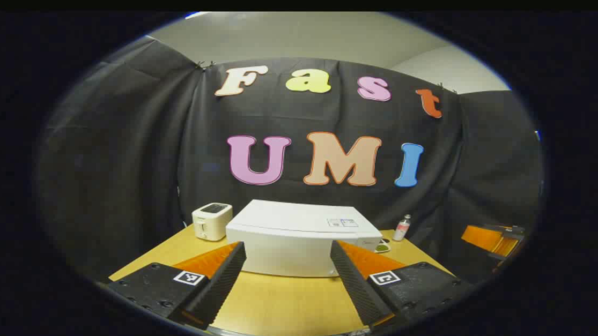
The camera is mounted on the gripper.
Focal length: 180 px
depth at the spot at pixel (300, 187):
760 millimetres
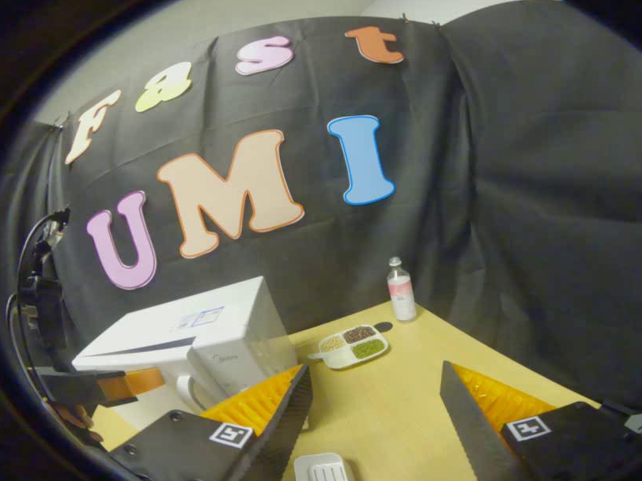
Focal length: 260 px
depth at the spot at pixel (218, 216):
647 millimetres
